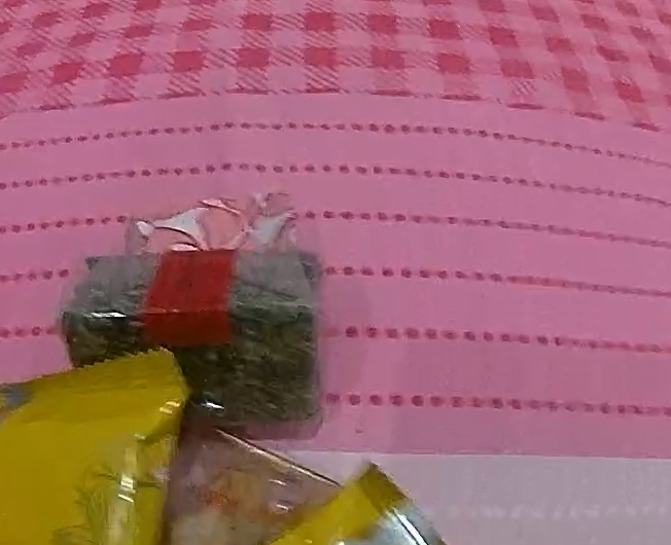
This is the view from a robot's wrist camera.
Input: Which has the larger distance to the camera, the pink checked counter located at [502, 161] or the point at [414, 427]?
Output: The pink checked counter located at [502, 161]
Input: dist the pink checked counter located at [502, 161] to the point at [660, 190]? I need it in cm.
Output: 6.0 cm
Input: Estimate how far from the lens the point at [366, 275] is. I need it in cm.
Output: 18.0 cm
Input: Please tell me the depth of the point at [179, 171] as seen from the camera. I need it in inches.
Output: 8.0 in
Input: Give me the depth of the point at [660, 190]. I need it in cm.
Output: 20.8 cm
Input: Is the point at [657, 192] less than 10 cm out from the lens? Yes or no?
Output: No
